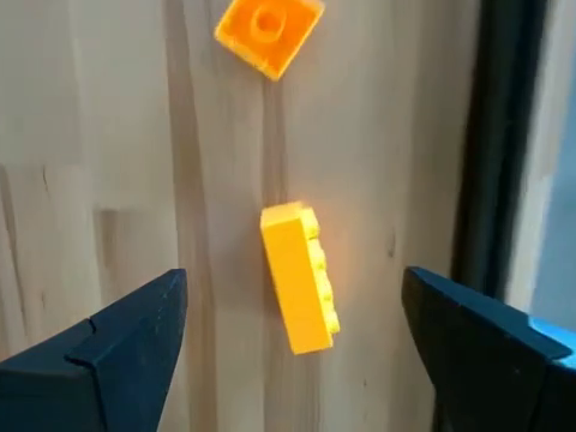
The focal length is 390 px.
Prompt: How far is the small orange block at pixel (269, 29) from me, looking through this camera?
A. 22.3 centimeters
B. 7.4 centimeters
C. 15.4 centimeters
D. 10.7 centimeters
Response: C

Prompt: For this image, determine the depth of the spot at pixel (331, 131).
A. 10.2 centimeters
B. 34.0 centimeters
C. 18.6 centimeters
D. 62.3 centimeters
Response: C

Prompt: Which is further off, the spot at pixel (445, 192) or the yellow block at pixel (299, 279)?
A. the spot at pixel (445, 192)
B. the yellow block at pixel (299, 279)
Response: A

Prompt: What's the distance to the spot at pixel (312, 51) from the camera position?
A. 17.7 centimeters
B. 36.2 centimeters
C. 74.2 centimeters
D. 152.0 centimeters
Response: A

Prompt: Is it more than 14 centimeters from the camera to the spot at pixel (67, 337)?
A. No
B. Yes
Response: A

